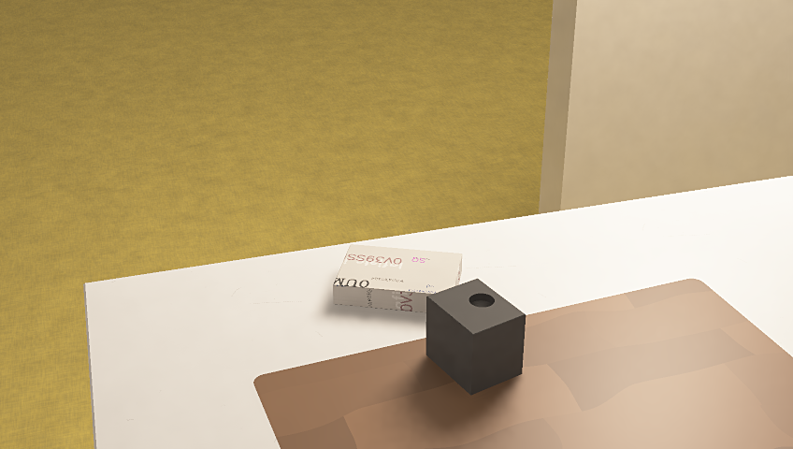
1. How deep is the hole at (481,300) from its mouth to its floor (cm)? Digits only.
0.7
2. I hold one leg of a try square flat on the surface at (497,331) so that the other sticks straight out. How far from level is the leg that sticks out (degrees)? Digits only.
0
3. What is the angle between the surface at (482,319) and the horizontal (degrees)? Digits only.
0
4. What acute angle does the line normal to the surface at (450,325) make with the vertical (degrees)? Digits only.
90
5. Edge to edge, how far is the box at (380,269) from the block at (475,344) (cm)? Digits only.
3.8
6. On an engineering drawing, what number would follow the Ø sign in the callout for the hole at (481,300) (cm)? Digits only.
2.1
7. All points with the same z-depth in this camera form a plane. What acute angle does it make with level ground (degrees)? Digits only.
61
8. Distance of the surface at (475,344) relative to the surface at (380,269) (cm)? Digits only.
18.1
